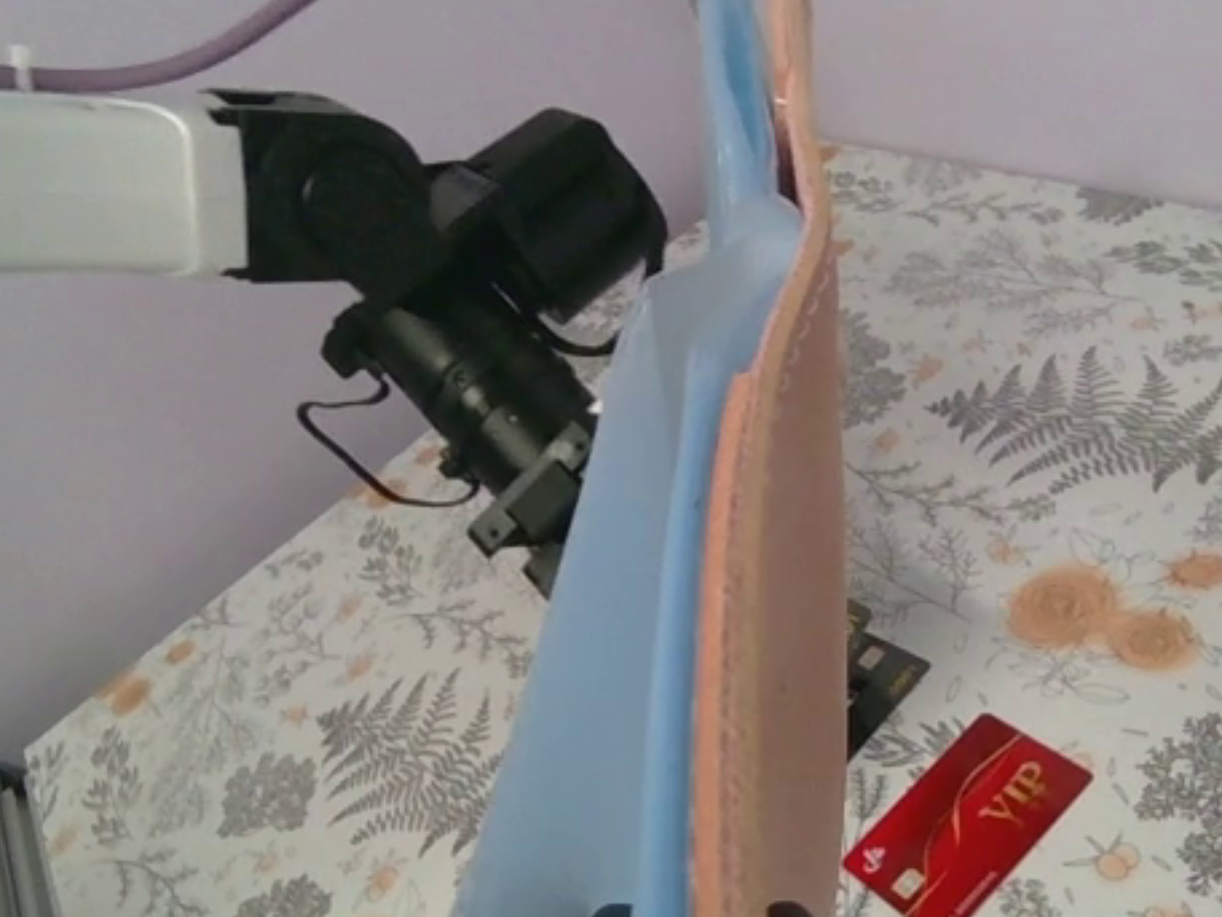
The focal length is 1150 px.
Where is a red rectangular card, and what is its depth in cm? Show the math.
Pixel: (968, 819)
Edges: (891, 906), (1036, 744)
Span in the image = √((1036 - 891)² + (906 - 744)²) = 217 px
Physical span ≈ 8.3 cm
Depth = focal length · physical span / span in the image = 1150 · 8.3 / 217 = 44.0 cm
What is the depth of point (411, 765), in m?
0.574
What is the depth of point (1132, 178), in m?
0.664
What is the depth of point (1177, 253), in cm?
61.1
